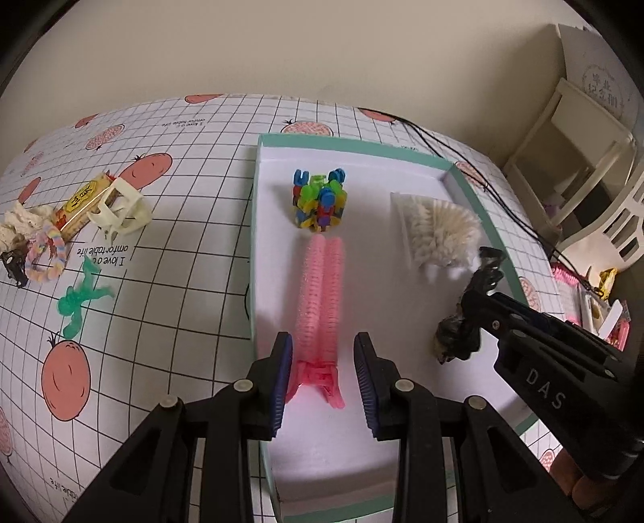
range to point [162, 195]	19 cm
point [260, 243] z distance from camera	18 cm
Distance (point [139, 155], point [358, 107])	34 cm
nearest pick (point [465, 159], point [139, 155])	Point [139, 155]
distance from point [210, 154] to point [465, 159]	36 cm
range to point [308, 195]	16 cm
